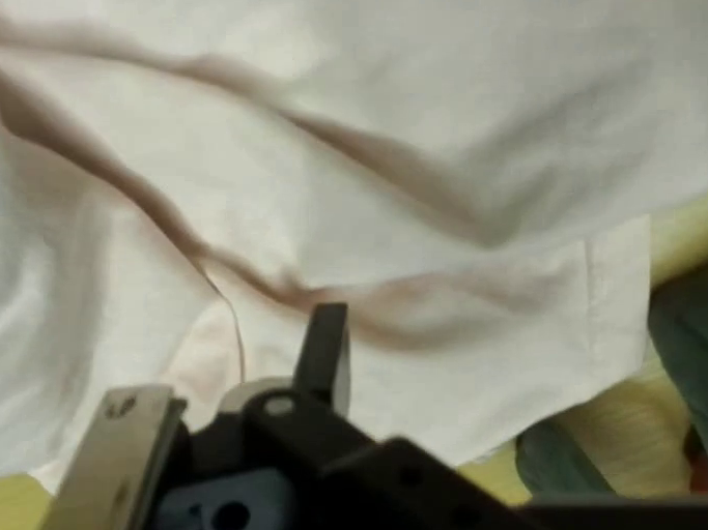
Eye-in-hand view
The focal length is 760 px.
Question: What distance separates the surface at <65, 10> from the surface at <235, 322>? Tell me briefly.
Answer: ~0.114 metres

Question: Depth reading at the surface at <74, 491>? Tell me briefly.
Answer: It's roughly 0.098 metres from the lens.

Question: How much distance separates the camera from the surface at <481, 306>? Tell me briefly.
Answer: Somewhere near 0.261 metres.

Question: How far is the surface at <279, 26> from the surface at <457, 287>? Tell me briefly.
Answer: ~0.102 metres

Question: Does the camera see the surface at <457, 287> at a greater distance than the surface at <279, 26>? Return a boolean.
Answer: true

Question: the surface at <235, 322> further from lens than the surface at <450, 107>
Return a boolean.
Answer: true

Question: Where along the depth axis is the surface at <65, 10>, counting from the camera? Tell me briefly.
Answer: Close to 0.226 metres.

